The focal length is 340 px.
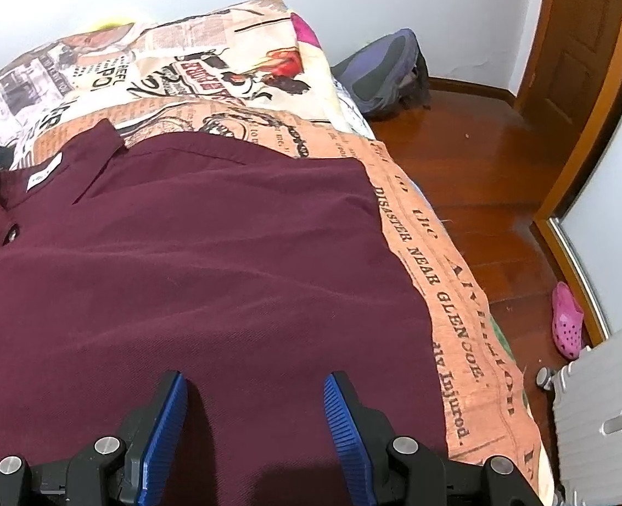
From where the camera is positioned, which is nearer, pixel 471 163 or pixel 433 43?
pixel 471 163

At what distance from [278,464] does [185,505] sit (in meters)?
0.04

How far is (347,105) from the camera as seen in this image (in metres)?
0.65

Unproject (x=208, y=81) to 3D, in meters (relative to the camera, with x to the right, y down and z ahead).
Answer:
(-0.155, -0.292, 0.495)

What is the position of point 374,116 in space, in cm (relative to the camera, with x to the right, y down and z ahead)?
(28.3, -57.6, 134.0)

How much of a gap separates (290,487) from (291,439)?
18mm

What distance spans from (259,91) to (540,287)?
971 millimetres

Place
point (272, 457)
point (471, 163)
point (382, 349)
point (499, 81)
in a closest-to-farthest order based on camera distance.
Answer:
1. point (272, 457)
2. point (382, 349)
3. point (471, 163)
4. point (499, 81)

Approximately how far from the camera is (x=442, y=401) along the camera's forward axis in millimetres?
124

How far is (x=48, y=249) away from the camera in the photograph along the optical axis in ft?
0.53

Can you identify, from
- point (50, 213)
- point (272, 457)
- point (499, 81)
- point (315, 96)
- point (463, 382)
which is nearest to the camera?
point (272, 457)

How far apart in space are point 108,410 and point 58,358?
0.04 m

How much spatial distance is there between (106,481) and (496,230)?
1195 millimetres

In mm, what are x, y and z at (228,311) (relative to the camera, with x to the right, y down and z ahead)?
(-34, 24, 136)

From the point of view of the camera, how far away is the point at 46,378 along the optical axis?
10.5 cm

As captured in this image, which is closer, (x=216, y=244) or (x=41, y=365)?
(x=41, y=365)

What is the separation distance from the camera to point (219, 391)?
11.3 centimetres

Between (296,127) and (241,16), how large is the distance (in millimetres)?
513

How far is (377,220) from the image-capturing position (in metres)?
0.21

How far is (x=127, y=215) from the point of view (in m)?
0.19

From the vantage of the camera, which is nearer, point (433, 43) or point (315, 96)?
point (315, 96)

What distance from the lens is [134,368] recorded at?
4.45 inches

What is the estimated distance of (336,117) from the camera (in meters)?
0.51
